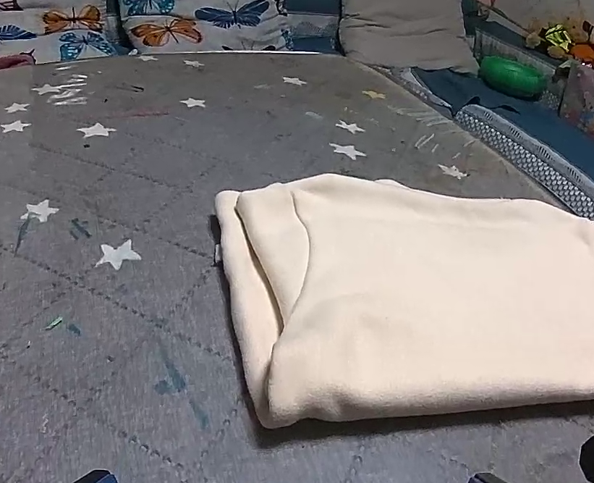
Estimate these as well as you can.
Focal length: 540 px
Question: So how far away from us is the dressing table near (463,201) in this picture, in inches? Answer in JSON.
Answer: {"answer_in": null}

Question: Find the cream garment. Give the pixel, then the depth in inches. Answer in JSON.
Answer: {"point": [443, 292], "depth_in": 10.0}

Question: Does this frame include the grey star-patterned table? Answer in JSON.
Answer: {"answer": true}

